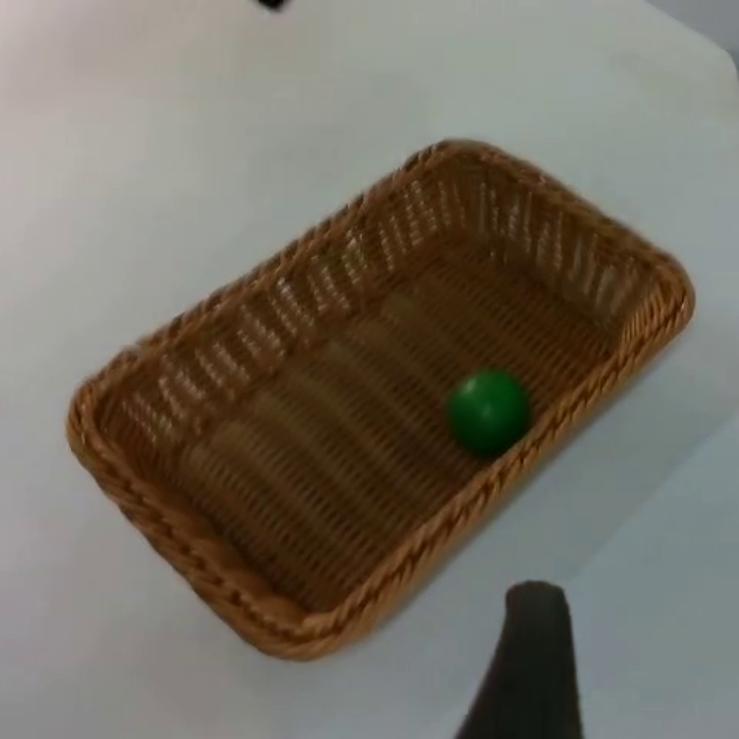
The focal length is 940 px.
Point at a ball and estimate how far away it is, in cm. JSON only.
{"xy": [490, 404], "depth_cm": 48.4}
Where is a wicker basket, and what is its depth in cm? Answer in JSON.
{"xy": [268, 438], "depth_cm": 51.9}
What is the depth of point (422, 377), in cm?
54.3
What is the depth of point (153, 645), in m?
0.461
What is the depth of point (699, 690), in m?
0.458
